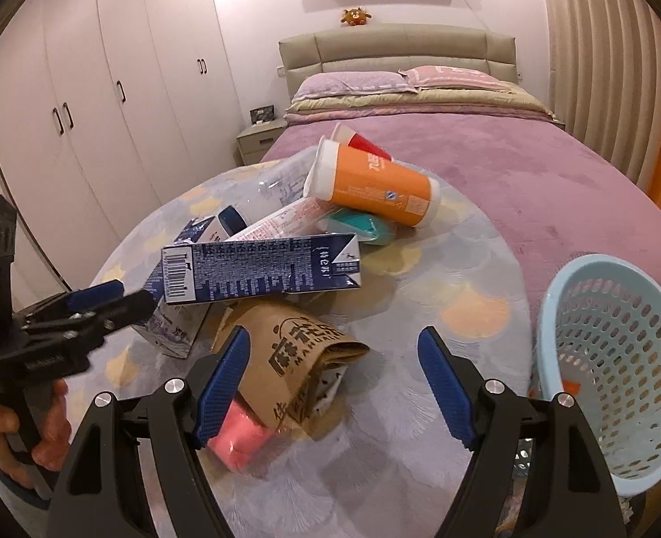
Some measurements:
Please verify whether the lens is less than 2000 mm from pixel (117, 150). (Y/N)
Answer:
Y
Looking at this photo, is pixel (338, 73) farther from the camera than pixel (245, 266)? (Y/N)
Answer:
Y
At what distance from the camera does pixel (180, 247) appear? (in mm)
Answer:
152 mm
